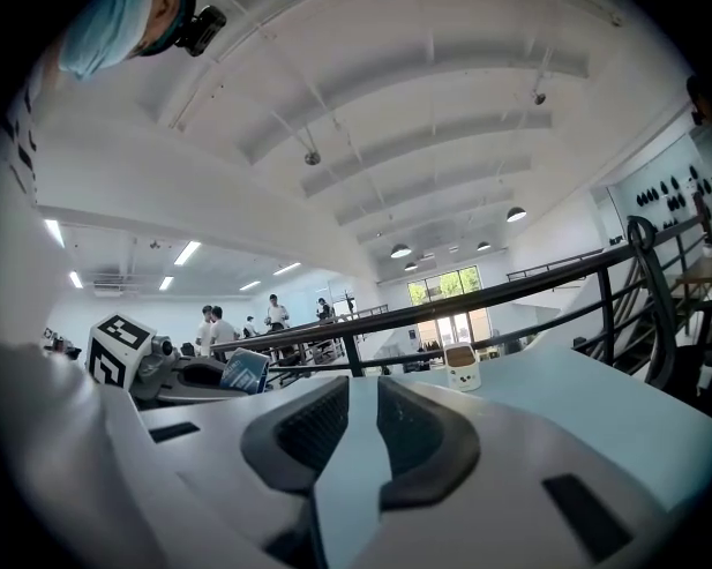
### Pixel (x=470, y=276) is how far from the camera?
542 cm.

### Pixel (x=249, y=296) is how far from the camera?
580 cm.

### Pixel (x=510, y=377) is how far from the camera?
38 cm.

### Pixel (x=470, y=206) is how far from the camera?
451 cm.

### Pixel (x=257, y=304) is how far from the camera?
595 cm.

